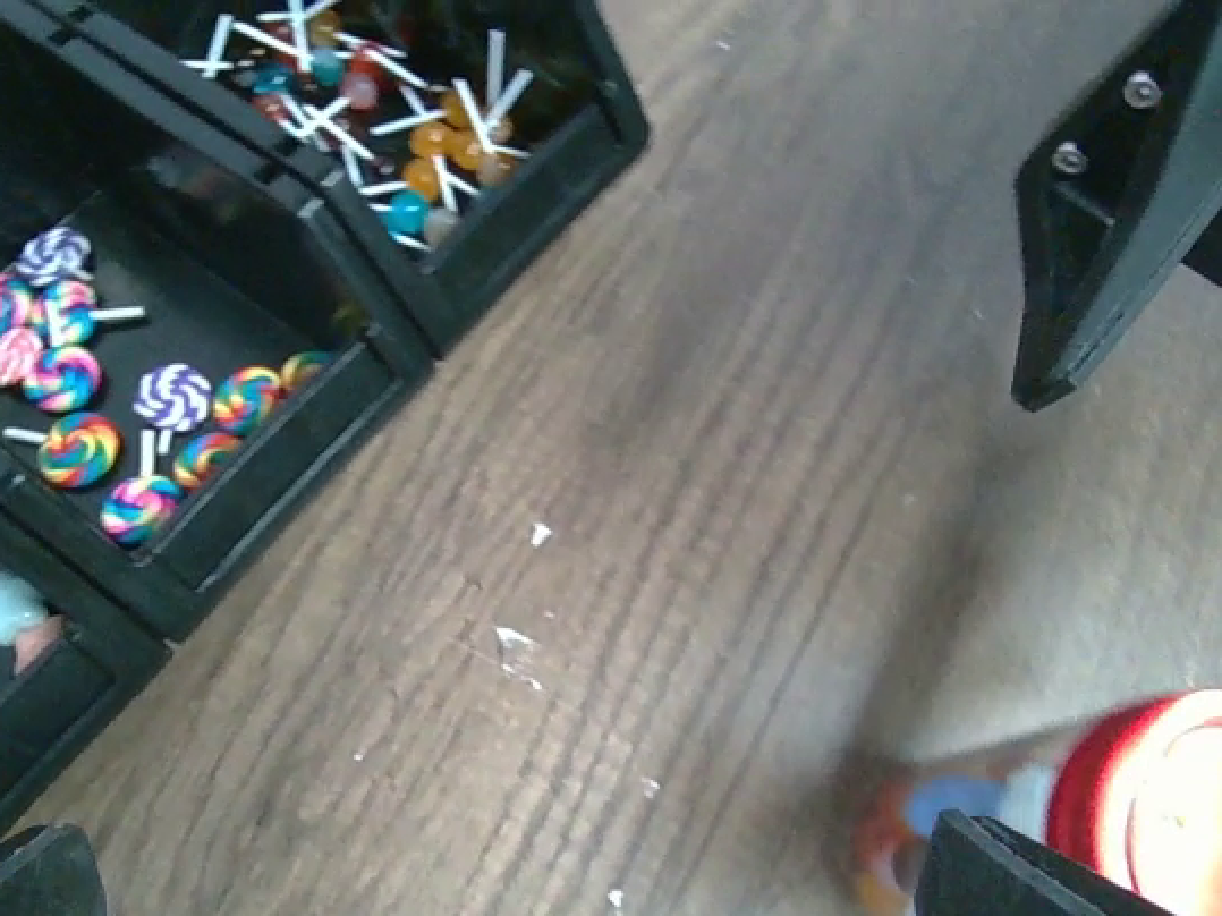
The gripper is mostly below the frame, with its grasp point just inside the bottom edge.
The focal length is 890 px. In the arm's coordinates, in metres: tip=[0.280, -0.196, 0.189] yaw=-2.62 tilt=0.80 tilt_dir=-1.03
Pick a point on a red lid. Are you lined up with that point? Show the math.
Red lid: pixel (1139, 787)
Where the gripper would land if lowered vertically: (525, 888)
Gap right in the picture ~ 0.110 m
Gap up in the picture ~ 0.014 m
Picture right, in the arm's axes = (cos(yaw), sin(yaw)) = (cos(-2.62), sin(-2.62)) = (-0.867, -0.498)
Picture up, in the arm's axes = (-sin(yaw), cos(yaw)) = (0.498, -0.867)
Move = gap right * picture right + gap up * picture up = 0.110 * (-0.867, -0.498) + 0.014 * (0.498, -0.867) = (-0.088, -0.067) m
New position = tip + move = (0.280, -0.196) + (-0.088, -0.067) = (0.192, -0.263) m
Length of the move = sqrt((-0.088)**2 + (-0.067)**2) = 0.111 m
Lined up (within 0.02 m)? 0.111 >= 0.02, so no
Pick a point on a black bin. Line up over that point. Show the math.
Black bin: pixel (5, 134)
Where the gripper would land if lowered vertically: (525, 888)
Gap right in the picture ~ -0.174 m
Gap up in the picture ~ 0.244 m
Picture right, in the arm's axes = (cos(yaw), sin(yaw)) = (cos(-2.62), sin(-2.62)) = (-0.867, -0.498)
Picture up, in the arm's axes = (-sin(yaw), cos(yaw)) = (0.498, -0.867)
Move = gap right * picture right + gap up * picture up = -0.174 * (-0.867, -0.498) + 0.244 * (0.498, -0.867) = (0.272, -0.125) m
New position = tip + move = (0.280, -0.196) + (0.272, -0.125) = (0.552, -0.321) m
Length of the move = sqrt(0.272**2 + (-0.125)**2) = 0.299 m
Lined up before the move (within 0.02 m)? 0.299 >= 0.02, so no
